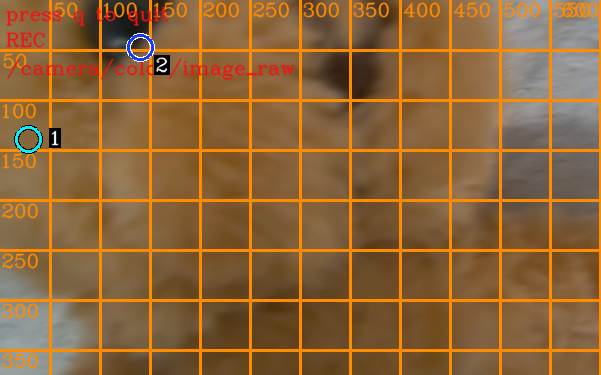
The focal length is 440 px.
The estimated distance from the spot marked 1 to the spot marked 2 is 2.5 cm.
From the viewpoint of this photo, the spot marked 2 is 7.2 cm away.
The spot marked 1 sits 7.8 cm from the camera.
